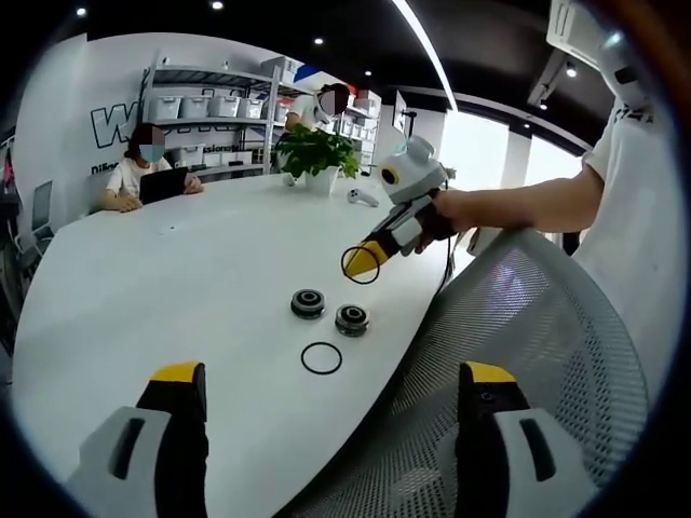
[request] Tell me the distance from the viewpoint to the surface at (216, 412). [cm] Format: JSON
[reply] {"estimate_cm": 14.8}
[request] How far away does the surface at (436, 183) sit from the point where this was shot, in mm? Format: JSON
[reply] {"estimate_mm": 254}
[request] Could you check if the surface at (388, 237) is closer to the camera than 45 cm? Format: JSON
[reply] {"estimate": true}
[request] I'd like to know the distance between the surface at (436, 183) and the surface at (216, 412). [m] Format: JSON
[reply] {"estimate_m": 0.343}
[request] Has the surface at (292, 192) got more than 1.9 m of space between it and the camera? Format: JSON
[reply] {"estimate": false}
